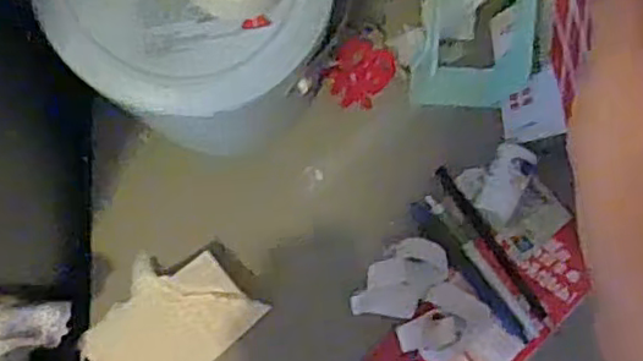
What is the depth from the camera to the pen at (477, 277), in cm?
57.0
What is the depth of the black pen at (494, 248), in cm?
57.3
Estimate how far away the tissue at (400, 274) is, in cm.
56.6
